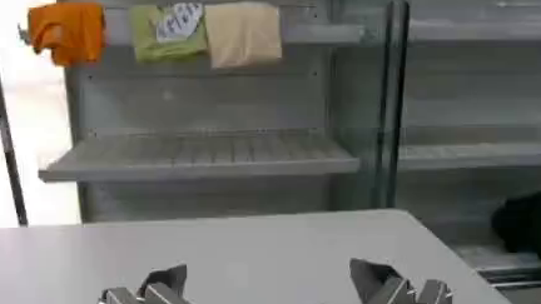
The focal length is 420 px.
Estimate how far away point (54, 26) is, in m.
1.03
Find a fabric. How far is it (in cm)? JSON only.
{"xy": [65, 23], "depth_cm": 102.6}
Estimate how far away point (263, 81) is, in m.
1.48
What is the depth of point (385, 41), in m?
1.02
